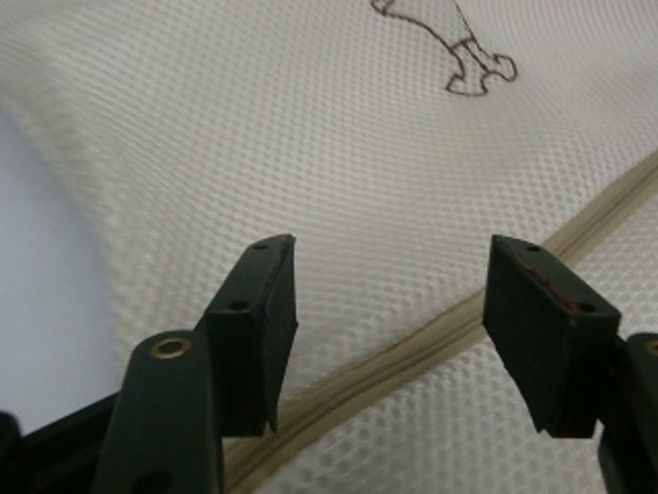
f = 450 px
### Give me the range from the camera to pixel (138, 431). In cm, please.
5.3 cm

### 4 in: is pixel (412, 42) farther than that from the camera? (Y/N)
Y

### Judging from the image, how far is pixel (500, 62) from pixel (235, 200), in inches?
6.0 in

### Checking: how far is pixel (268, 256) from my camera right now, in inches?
3.6 in

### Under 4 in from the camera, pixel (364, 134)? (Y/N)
N

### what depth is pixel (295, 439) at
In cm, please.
9.8 cm

